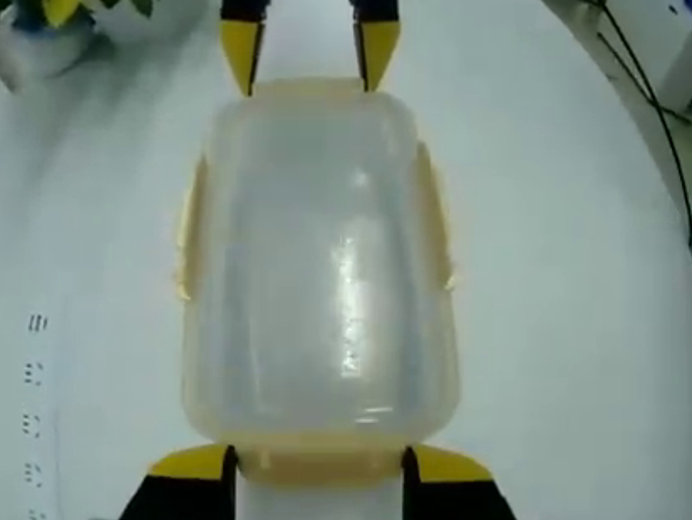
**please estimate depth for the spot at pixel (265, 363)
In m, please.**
0.176 m

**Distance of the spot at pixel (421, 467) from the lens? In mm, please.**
89 mm

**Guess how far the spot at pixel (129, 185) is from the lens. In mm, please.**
250 mm

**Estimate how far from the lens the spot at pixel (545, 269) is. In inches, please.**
8.5 in

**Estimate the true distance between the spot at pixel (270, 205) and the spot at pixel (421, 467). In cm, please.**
17.2 cm

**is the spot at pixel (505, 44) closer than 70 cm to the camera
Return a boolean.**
True

